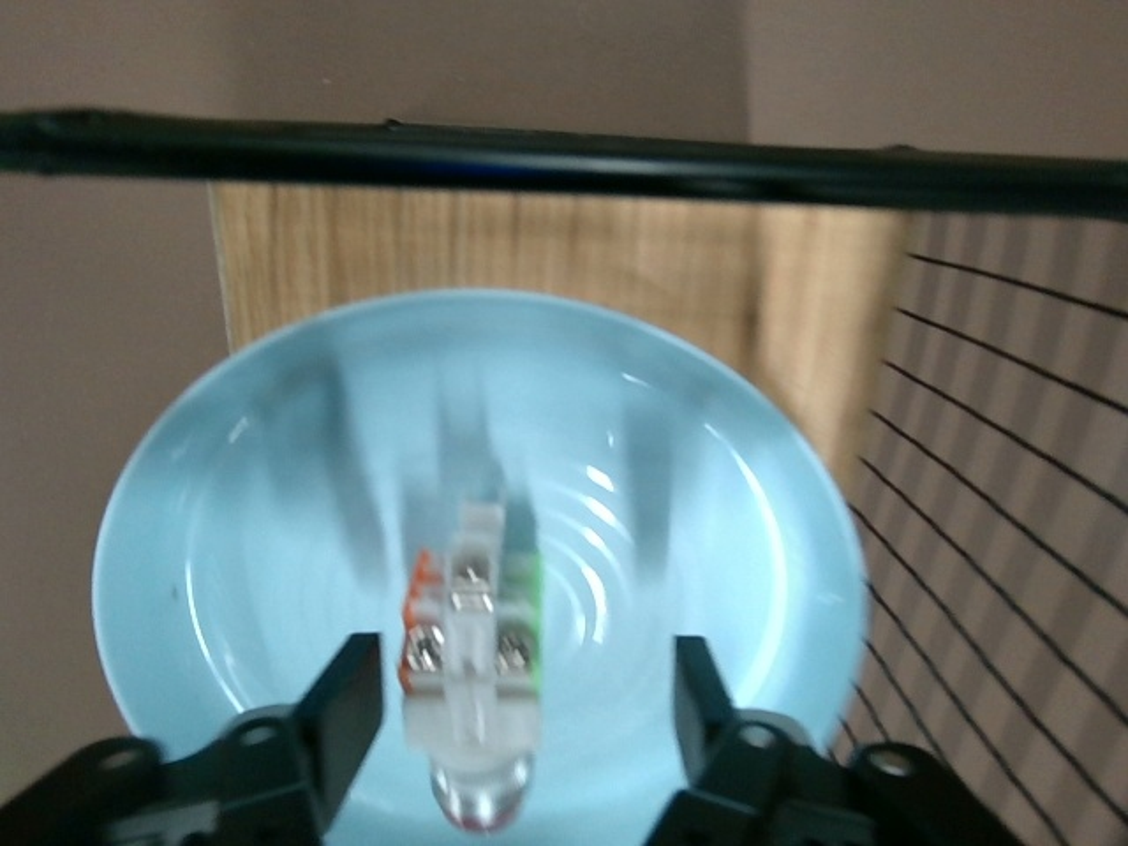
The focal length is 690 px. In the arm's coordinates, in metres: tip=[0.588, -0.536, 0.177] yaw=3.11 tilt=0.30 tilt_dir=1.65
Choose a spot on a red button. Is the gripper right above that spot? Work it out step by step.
Red button: at (473, 658)
Going straight down, the gripper lands at: (526, 688)
Offset right in the image ≈ -0.010 m
Offset up in the image ≈ 0.015 m
Image right, in the arm's axes = (cos(yaw), sin(yaw)) = (cos(3.11), sin(3.11)) = (-1.000, 0.032)
Image up, in the arm's axes = (-sin(yaw), cos(yaw)) = (-0.032, -1.000)
Move = offset right × image right + offset up × image up = -0.010 × (-1.000, 0.032) + 0.015 × (-0.032, -1.000) = (0.010, -0.015) m
Target = tip + move = (0.588, -0.536) + (0.010, -0.015) = (0.598, -0.551) m
Length of the move = √(0.010² + (-0.015)²) = 0.018 m
Lined up (within 0.02 m)? 0.018 < 0.02, so yes
